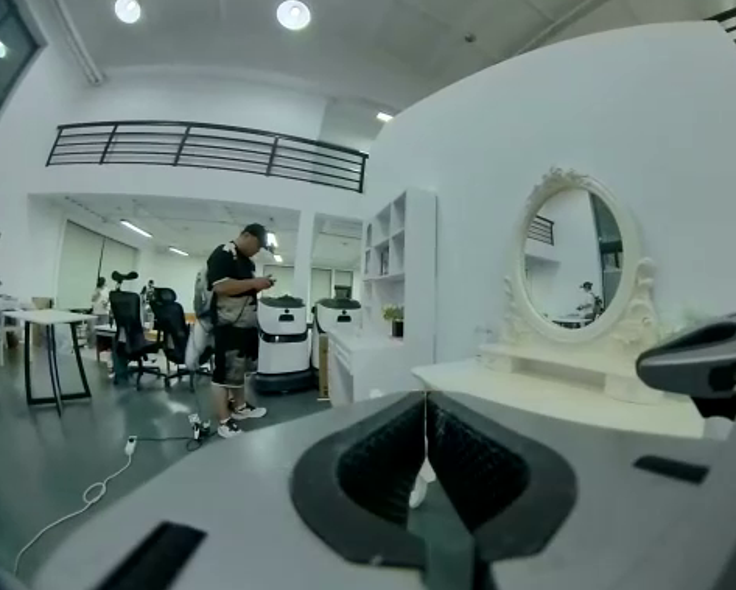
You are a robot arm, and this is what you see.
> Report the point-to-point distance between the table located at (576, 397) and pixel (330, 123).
~5.25 metres
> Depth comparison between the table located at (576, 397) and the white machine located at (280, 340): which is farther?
Looks like the white machine.
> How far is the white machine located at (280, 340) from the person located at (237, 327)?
Looks like 0.92 metres.
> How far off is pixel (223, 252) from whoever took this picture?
The depth is 1.65 metres.
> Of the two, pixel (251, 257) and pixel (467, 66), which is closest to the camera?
Pixel (251, 257).
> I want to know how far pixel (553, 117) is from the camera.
I'd estimate 0.67 metres.
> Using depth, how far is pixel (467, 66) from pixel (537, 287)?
approx 5.26 metres
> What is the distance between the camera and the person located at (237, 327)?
Maybe 1.71 metres.
